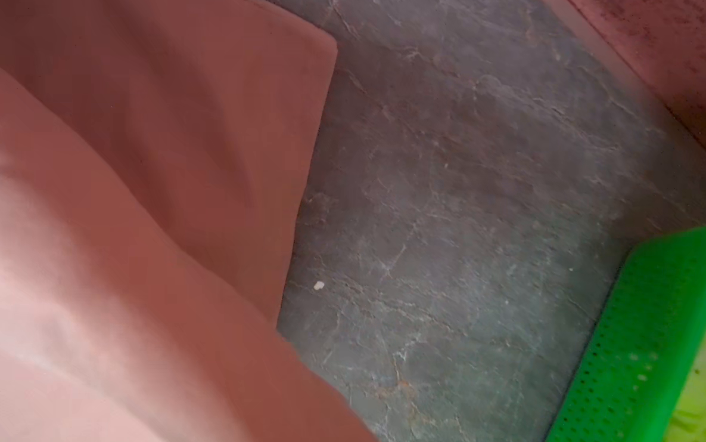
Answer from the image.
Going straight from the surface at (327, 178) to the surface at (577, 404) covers 24 cm.
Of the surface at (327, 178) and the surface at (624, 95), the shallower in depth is the surface at (327, 178).
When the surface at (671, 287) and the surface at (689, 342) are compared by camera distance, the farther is the surface at (671, 287).
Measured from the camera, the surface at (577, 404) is 31 cm away.
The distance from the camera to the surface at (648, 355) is 28 cm.
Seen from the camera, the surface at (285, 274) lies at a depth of 28 cm.
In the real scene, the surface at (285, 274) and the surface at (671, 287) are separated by 26 cm, point to point.
